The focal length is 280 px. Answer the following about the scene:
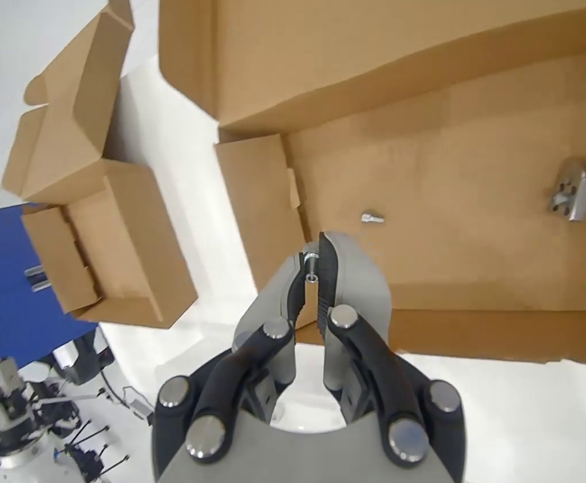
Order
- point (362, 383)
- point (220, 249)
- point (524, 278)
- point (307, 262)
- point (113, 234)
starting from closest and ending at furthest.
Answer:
point (362, 383) < point (307, 262) < point (524, 278) < point (220, 249) < point (113, 234)

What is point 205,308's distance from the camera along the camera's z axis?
0.440 m

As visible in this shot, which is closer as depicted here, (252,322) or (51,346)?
(252,322)

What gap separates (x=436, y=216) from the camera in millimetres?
241

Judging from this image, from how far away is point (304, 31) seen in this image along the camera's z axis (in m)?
0.198

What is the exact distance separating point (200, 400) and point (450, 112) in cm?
25.8

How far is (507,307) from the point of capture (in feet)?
0.766

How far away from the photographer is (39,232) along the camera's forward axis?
1.677ft

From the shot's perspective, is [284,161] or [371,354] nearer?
[371,354]

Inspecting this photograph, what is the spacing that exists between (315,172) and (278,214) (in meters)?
0.058

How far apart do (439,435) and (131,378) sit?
30.85 inches

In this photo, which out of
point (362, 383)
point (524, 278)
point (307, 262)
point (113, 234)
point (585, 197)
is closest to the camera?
point (362, 383)

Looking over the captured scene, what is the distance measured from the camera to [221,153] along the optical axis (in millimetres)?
247

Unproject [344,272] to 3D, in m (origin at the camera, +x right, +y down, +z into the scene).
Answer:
(0.021, 0.012, 0.104)

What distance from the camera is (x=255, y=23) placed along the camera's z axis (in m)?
0.221

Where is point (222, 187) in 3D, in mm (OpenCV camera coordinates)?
(-84, -69, 349)

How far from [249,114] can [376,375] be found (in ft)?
0.710

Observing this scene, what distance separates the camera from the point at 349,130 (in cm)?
25.5

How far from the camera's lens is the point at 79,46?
0.455 metres

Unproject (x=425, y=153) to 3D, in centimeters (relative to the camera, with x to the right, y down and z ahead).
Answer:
(11.7, -7.6, 23.2)

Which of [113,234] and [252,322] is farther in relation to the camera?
[113,234]

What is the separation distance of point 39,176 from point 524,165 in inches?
26.62

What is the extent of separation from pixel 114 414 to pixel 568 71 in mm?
3555
